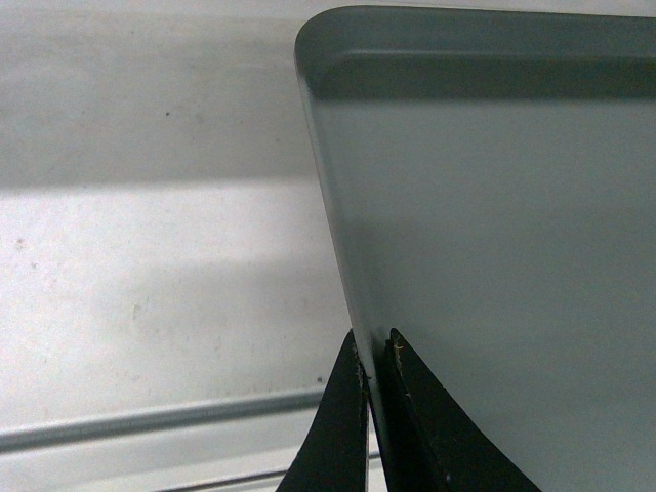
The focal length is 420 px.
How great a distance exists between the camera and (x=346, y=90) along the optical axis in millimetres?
155

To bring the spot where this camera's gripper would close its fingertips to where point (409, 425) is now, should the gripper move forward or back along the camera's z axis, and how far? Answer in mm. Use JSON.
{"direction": "back", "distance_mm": 24}

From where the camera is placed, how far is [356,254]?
0.116m

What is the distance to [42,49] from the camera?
0.326 m

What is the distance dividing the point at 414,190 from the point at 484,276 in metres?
0.035

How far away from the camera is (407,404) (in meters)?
0.075

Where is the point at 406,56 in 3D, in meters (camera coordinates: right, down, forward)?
(0.030, -0.081, 0.169)

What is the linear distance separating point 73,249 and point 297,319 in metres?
0.128

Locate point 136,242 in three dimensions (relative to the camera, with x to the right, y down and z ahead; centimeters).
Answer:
(-10.9, -0.6, 22.9)

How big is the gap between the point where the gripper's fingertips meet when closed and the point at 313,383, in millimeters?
100

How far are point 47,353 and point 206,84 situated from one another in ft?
0.735

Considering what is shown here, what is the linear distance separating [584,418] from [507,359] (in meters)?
0.023

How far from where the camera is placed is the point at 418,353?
10.3 cm

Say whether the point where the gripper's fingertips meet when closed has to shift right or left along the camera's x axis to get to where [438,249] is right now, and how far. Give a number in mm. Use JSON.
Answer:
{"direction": "right", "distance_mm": 22}

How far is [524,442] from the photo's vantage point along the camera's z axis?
9.6cm

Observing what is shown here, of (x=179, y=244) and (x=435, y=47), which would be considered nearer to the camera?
(x=435, y=47)

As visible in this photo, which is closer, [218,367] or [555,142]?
[555,142]

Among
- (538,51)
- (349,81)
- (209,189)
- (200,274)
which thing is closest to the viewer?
(349,81)

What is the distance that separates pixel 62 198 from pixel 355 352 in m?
0.233

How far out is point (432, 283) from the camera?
0.116 m

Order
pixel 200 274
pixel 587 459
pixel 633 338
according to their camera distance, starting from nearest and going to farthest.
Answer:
pixel 587 459
pixel 633 338
pixel 200 274

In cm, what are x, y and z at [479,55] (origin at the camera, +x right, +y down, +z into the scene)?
(6.3, -8.6, 17.8)

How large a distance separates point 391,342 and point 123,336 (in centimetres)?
15.5

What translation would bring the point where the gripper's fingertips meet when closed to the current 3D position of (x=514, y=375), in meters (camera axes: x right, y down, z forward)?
(0.037, 0.009, 0.005)

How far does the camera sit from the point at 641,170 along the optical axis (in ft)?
0.523

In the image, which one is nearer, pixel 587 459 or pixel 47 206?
pixel 587 459

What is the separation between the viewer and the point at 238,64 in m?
0.341
